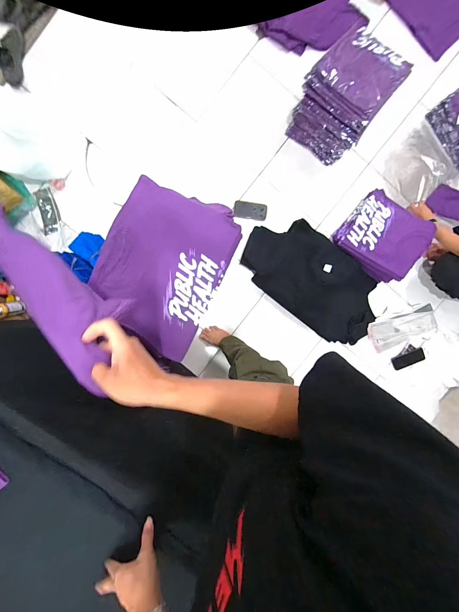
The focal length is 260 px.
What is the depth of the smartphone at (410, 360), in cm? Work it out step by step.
Opposite edges: (391, 364), (423, 351)
Physical size across the view: about 18.8 cm
Apparent size = sqrt((423 - 391)^2 + (364 - 351)^2) = 35 px
Depth = focal length * physical size / apparent size = 260 * 18.8 / 35 = 139.7 cm
